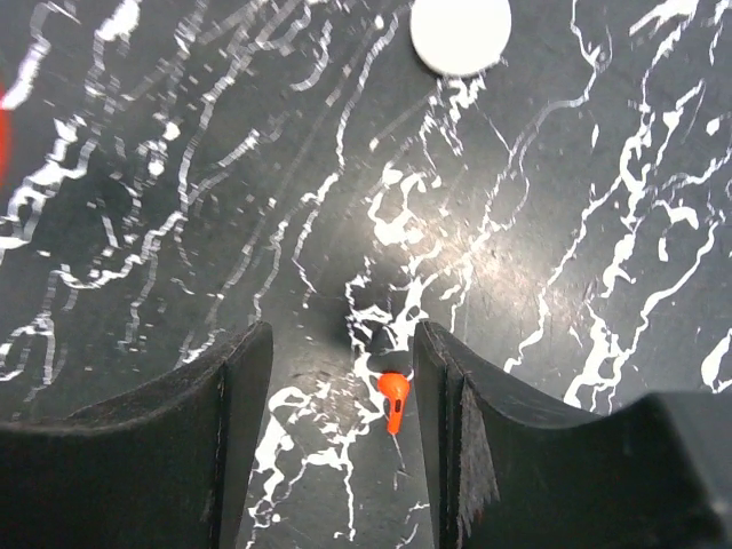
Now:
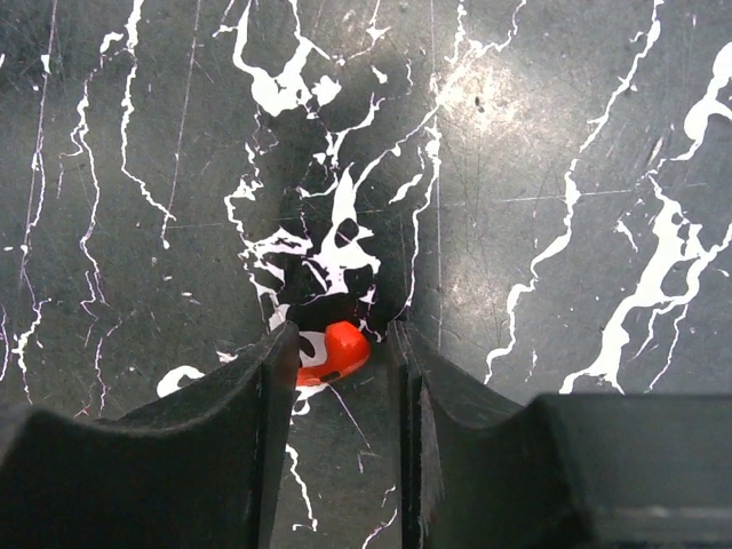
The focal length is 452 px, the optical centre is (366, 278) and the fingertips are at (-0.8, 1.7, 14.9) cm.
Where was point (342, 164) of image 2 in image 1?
[417, 274]
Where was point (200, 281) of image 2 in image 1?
[319, 331]
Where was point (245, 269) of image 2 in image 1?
[348, 327]
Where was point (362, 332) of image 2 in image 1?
[410, 381]
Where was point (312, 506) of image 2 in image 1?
[354, 515]
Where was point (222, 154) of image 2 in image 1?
[351, 260]
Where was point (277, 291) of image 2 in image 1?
[365, 343]
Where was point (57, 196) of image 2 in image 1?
[253, 269]
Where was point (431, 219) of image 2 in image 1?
[462, 311]
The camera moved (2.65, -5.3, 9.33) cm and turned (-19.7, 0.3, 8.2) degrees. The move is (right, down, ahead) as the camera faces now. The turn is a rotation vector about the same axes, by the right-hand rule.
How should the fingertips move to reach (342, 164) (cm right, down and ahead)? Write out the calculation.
Same point in image 1: (417, 274)
Lens distortion: small
With the camera's turn undone = (417, 274) rotated by (19.7, -0.3, -8.2) degrees = (405, 104)
Parallax in x = 405 − 342 = 63 px
Pixels from centre = 405 − 366 = 39 px
Depth = (focal length × move right − pixels from centre × move ahead) ÷ parallax = (452 × 2.65 − 39 × 9.33) ÷ 63 = (1197.8 − 363.87) ÷ 63 = 833.93 ÷ 63 = 13.2 cm
Right of the camera = (x − centre x) × depth ÷ focal length = (342 − 366) × 13.2 ÷ 452 = -0.7 cm
Down from the camera = (y − centre y) × depth ÷ focal length = (164 − 278) × 13.2 ÷ 452 = -3.3 cm
Offset = (right, down, depth) − fingertips = (-0.7, -3.3, 13.2) − (-0.8, 1.7, 14.9) = (0.1, -5.0, -1.7) cm
If I closed now, would that point be between the fingertips? no
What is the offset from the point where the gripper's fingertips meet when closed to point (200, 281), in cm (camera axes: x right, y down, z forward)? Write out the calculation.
Same point in image 1: (319, 331)
Lens distortion: small
With the camera's turn undone = (319, 331) rotated by (19.7, -0.3, -8.2) degrees = (313, 181)
Parallax in x = 313 − 200 = 113 px
Pixels from centre = 313 − 366 = -53 px
Depth = (focal length × move right − pixels from centre × move ahead) ÷ parallax = (452 × 2.65 − (-53) × 9.33) ÷ 113 = (1197.8 − (-494.49)) ÷ 113 = 1692.29 ÷ 113 = 15.0 cm
Right of the camera = (x − centre x) × depth ÷ focal length = (200 − 366) × 15.0 ÷ 452 = -5.5 cm
Down from the camera = (y − centre y) × depth ÷ focal length = (281 − 278) × 15.0 ÷ 452 = 0.1 cm
Offset = (right, down, depth) − fingertips = (-5.5, 0.1, 15.0) − (-0.8, 1.7, 14.9) = (-4.7, -1.6, 0.1) cm
If I closed now, would that point be between the fingertips? maybe
